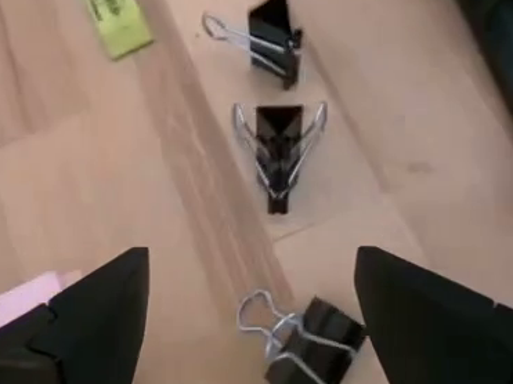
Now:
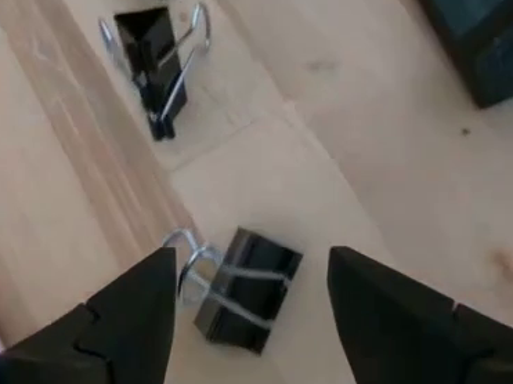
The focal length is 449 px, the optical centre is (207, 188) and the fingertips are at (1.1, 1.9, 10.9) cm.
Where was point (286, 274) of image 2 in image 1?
[353, 346]
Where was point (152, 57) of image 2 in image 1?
[288, 148]
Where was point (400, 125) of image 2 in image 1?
[487, 230]
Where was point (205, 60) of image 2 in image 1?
[317, 149]
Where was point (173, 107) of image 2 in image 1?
[290, 187]
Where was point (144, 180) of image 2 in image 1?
[251, 244]
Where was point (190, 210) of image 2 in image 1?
[288, 278]
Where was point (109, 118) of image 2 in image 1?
[226, 184]
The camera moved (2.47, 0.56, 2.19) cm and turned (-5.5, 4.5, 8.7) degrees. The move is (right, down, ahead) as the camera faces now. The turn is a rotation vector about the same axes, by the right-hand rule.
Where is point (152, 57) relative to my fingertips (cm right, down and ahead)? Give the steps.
Match in image 1: (288, 148)
Lens distortion: small
Corrected for the turn = (288, 148) rotated by (5.5, -4.5, -8.7) degrees = (243, 96)
Shift in x = 243 - 152 = 91 px
Pixels from centre = 243 - 207 = 36 px
Depth = (focal length * move right - pixels from centre * move ahead) / shift = (449 * 2.47 - 36 * 2.19) / 91 = (1109.03 - 78.84) / 91 = 1030.19 / 91 = 11.3 cm
Right of the camera = (x - centre x) * depth / focal length = (152 - 207) * 11.3 / 449 = -1.4 cm
Down from the camera = (y - centre y) * depth / focal length = (57 - 188) * 11.3 / 449 = -3.3 cm
Offset = (right, down, depth) - fingertips = (-1.4, -3.3, 11.3) - (1.1, 1.9, 10.9) = (-2.5, -5.2, 0.4) cm
Is that point where the fingertips would close? no
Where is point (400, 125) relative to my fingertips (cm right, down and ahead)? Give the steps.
Match in image 1: (487, 230)
Lens distortion: small
Corrected for the turn = (487, 230) rotated by (5.5, -4.5, -8.7) degrees = (440, 148)
Shift in x = 440 - 400 = 40 px
Pixels from centre = 440 - 207 = 233 px
Depth = (focal length * move right - pixels from centre * move ahead) / shift = (449 * 2.47 - 233 * 2.19) / 40 = (1109.03 - 510.27) / 40 = 598.76 / 40 = 15.0 cm
Right of the camera = (x - centre x) * depth / focal length = (400 - 207) * 15.0 / 449 = 6.4 cm
Down from the camera = (y - centre y) * depth / focal length = (125 - 188) * 15.0 / 449 = -2.1 cm
Offset = (right, down, depth) - fingertips = (6.4, -2.1, 15.0) - (1.1, 1.9, 10.9) = (5.3, -4.0, 4.1) cm
Is that point where the fingertips would close? no
